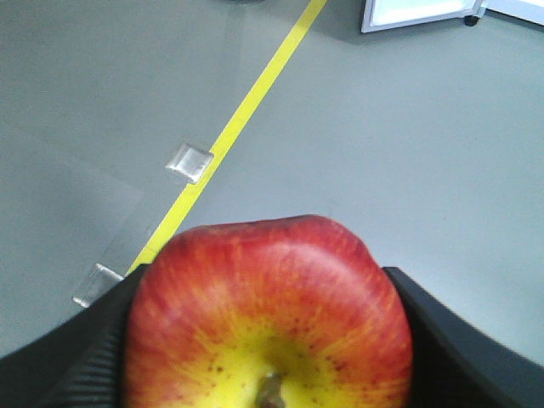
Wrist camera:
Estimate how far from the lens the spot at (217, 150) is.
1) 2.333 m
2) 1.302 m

2) 1.302 m

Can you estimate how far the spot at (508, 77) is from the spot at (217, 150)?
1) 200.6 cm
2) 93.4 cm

2) 93.4 cm

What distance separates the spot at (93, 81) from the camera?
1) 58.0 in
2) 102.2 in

1) 58.0 in

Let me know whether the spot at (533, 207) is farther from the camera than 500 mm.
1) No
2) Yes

2) Yes

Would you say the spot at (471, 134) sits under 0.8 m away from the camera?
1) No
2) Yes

1) No

